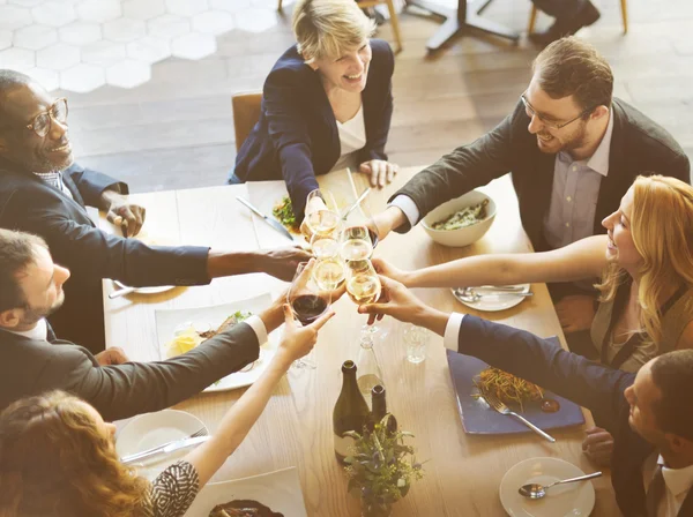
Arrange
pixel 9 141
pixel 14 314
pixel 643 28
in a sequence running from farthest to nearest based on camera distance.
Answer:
pixel 643 28 > pixel 9 141 > pixel 14 314

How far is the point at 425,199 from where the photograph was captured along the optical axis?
2449 millimetres

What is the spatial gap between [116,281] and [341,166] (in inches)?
44.2

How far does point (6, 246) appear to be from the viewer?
1853 millimetres

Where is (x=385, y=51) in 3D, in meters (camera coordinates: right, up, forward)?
(0.14, 0.77, 2.87)

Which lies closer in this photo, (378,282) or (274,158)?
(378,282)

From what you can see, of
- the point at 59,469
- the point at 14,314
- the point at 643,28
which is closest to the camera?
the point at 59,469

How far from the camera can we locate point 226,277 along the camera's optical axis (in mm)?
2383

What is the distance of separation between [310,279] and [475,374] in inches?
20.4

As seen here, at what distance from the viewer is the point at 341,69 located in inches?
106

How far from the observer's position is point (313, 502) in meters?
1.80

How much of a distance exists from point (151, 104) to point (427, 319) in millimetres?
3140

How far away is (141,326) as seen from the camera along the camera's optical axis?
2221 mm

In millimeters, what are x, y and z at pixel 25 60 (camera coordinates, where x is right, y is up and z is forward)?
(-2027, 1253, 4902)

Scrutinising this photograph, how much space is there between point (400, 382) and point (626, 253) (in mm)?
672

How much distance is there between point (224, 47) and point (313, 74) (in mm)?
2476

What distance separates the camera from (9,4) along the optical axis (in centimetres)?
533

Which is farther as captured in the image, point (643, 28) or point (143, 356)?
point (643, 28)

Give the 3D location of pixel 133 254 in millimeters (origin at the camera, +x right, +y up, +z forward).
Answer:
(-626, 12, 2275)

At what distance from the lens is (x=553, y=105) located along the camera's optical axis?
2314 millimetres

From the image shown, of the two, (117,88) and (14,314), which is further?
(117,88)

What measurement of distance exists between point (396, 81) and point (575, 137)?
2.51m

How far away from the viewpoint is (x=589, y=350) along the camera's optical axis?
2551 millimetres
